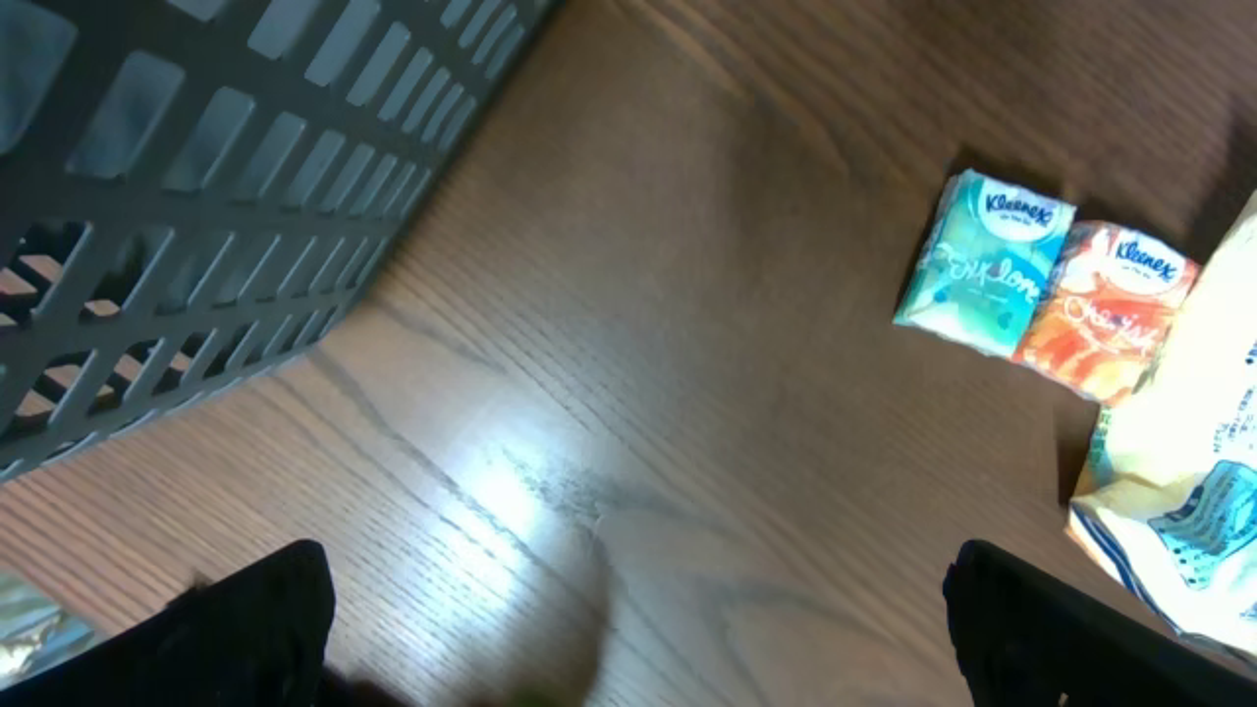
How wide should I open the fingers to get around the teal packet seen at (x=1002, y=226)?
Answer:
around 55 mm
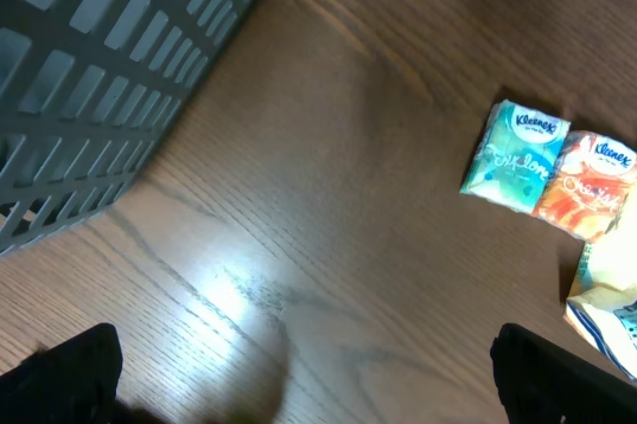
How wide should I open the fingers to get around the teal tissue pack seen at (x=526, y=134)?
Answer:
around 55 mm
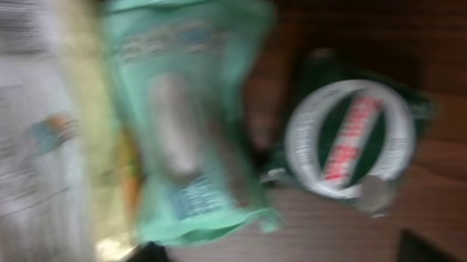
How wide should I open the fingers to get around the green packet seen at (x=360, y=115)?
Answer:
around 60 mm
